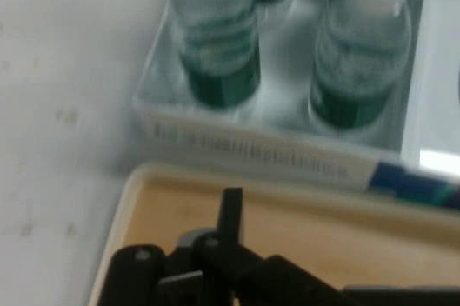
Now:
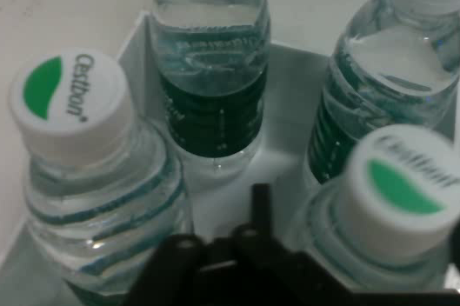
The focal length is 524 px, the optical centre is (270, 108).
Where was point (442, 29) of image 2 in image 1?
out of view
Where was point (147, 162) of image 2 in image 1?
out of view
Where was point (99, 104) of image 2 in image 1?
out of view
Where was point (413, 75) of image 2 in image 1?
out of view
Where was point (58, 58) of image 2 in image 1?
out of view
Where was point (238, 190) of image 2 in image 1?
[281, 30]
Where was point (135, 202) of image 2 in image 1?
[232, 4]
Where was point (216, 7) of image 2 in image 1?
out of view
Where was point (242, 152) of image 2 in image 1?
[282, 0]
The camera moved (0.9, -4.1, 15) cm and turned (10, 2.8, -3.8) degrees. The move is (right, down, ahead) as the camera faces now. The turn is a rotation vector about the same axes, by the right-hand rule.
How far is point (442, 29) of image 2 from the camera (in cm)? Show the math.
Same point in image 1: out of view, so can't triangulate
Estimated depth ≈ 20.9 cm
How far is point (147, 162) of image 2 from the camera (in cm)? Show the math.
Same point in image 1: out of view, so can't triangulate
Estimated depth ≈ 17.6 cm
